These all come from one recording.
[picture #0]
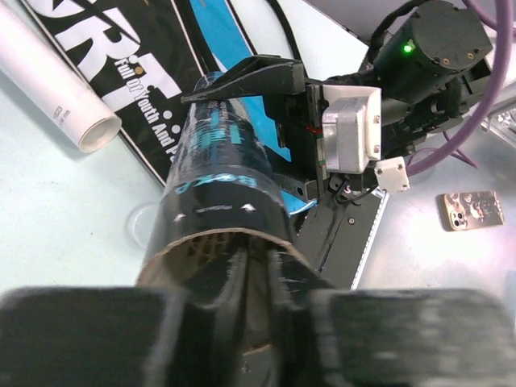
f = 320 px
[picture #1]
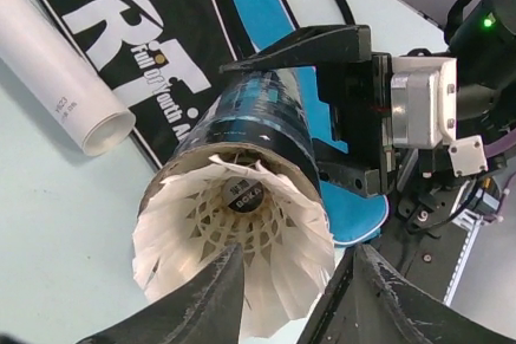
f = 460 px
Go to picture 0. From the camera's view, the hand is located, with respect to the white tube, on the right.
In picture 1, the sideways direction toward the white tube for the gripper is left.
